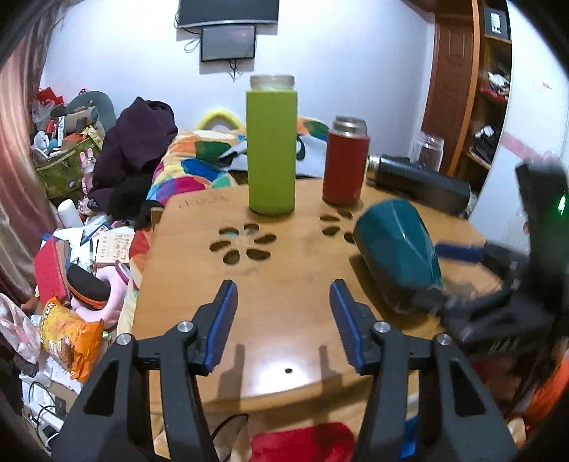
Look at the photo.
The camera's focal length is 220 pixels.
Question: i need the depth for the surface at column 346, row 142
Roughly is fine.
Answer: 10 in

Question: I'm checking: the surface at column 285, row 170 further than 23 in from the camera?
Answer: no

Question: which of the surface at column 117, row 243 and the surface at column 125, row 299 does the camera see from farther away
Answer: the surface at column 117, row 243

